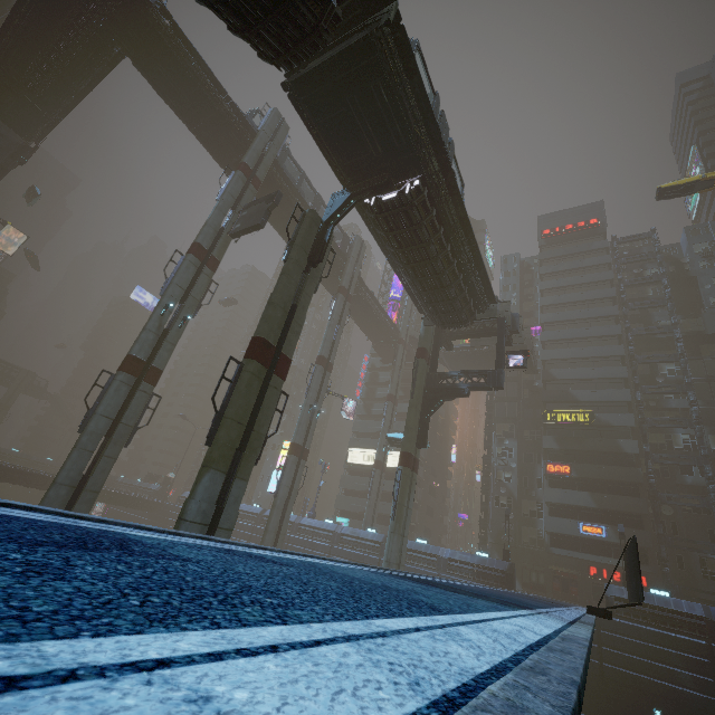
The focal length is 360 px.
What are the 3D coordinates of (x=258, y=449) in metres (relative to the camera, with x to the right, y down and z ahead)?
(-3.99, 3.72, 14.43)

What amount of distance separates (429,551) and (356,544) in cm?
793

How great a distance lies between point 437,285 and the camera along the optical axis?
22797 millimetres

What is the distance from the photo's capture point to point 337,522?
5234cm

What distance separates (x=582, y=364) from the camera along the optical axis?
1775 inches

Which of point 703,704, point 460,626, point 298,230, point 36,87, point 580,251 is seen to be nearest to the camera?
point 460,626

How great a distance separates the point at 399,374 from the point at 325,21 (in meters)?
41.4

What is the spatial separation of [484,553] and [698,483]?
77.9ft

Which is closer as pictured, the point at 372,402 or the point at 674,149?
the point at 372,402

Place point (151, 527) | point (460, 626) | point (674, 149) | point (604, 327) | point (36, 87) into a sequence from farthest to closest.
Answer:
point (674, 149)
point (604, 327)
point (36, 87)
point (151, 527)
point (460, 626)

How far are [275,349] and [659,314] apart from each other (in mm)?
52659

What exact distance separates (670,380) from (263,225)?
48069 mm

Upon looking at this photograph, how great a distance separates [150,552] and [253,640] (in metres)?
1.93

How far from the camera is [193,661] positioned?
1021 millimetres

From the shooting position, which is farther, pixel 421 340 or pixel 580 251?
pixel 580 251

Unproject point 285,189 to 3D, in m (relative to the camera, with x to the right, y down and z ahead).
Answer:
(-7.14, -16.65, 35.41)

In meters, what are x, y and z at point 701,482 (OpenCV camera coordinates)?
(34.89, 12.65, 36.31)

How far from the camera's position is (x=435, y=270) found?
71.8 feet

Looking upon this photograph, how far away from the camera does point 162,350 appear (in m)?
22.0

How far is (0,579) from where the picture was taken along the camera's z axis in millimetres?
1312

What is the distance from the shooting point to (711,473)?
34594mm

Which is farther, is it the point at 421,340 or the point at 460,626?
the point at 421,340

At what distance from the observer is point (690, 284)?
47.7 m
